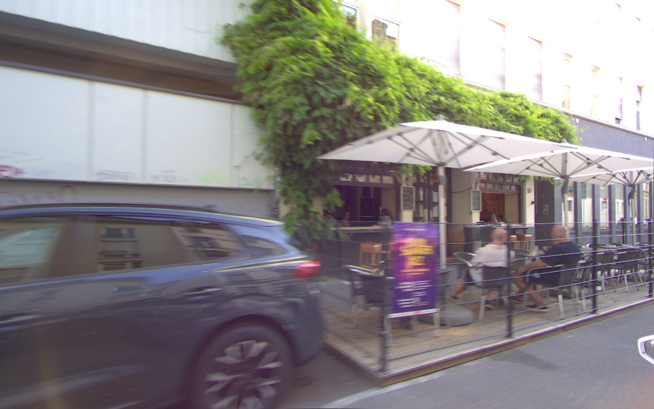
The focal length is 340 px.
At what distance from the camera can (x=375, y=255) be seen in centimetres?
787

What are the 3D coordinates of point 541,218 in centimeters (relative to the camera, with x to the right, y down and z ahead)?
(800, 41, 1268)

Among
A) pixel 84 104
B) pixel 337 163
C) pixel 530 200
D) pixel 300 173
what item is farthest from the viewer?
pixel 530 200

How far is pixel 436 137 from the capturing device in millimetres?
5123

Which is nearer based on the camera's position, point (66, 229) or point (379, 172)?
point (66, 229)

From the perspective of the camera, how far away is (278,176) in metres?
6.87

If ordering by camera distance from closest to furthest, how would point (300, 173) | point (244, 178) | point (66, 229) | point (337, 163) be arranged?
point (66, 229)
point (244, 178)
point (300, 173)
point (337, 163)

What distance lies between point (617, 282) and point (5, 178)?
10959 millimetres

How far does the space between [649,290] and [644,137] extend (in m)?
15.4

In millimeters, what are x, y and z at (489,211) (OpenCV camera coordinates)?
(5355, 141, 11185)

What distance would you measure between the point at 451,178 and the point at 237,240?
9.40m

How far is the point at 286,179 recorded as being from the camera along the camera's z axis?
6.92 m

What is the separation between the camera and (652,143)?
56.1ft

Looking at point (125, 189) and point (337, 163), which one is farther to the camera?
point (337, 163)

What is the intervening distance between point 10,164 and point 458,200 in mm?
10352

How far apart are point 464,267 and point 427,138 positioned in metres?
1.95

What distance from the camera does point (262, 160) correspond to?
6793mm

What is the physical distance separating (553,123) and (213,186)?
10.4 metres

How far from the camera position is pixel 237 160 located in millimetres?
6533

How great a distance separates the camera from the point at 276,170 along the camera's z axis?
6.85 meters

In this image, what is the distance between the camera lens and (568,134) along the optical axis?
10628 mm

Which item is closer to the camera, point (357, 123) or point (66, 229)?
point (66, 229)

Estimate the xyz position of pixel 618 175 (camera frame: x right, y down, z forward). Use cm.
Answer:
(765, -80, 887)
